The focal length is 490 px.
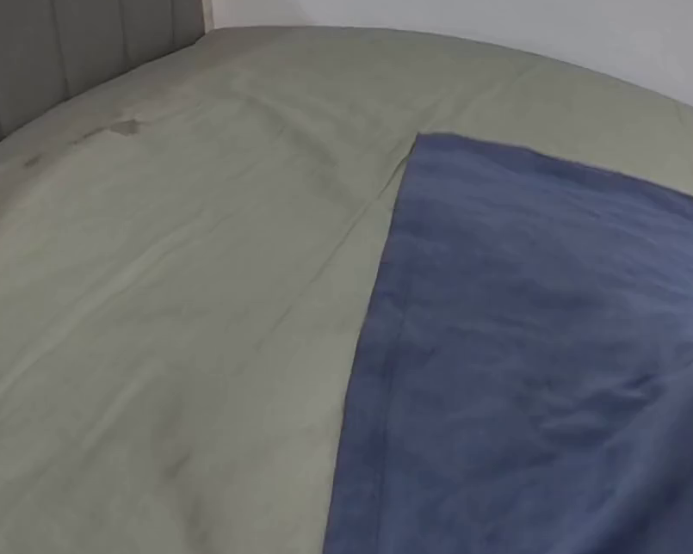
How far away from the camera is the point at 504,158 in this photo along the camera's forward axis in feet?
1.409

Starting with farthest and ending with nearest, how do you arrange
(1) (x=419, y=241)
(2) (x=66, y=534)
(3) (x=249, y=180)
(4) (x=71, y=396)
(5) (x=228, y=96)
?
1. (5) (x=228, y=96)
2. (3) (x=249, y=180)
3. (1) (x=419, y=241)
4. (4) (x=71, y=396)
5. (2) (x=66, y=534)

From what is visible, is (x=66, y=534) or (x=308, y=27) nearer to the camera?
(x=66, y=534)

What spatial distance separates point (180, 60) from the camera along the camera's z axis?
0.788 metres

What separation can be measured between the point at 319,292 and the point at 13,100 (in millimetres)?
617

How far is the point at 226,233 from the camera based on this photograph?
31.8cm

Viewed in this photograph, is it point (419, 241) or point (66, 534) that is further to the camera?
point (419, 241)

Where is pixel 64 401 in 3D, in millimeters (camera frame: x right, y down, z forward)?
(-137, 51, 207)

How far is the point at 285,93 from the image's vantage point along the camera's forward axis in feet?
1.866

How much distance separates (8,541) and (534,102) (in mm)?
692

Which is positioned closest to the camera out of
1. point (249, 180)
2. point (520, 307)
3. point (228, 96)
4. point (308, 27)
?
point (520, 307)

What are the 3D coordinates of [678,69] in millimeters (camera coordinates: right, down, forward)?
(688, -511, 874)

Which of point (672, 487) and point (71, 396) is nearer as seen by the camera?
point (672, 487)

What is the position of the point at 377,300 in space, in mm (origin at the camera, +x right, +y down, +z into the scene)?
(16, 12, 264)

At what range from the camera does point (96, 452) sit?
18.4 centimetres

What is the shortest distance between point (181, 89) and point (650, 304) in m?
0.592

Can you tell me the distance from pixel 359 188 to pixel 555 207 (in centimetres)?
15.0

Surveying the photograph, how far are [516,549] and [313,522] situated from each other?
0.252ft

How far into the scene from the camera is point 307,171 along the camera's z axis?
39.0 cm

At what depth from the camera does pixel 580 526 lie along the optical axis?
15.4 cm

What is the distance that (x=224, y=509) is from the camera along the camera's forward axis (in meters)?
0.165

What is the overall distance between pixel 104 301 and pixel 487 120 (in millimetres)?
432

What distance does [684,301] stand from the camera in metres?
0.279
